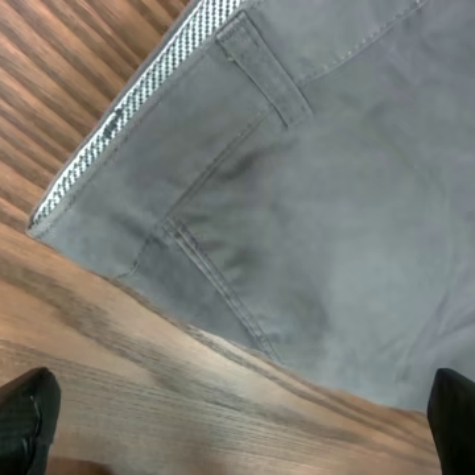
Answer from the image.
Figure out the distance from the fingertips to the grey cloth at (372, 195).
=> Approx. 13.7 centimeters
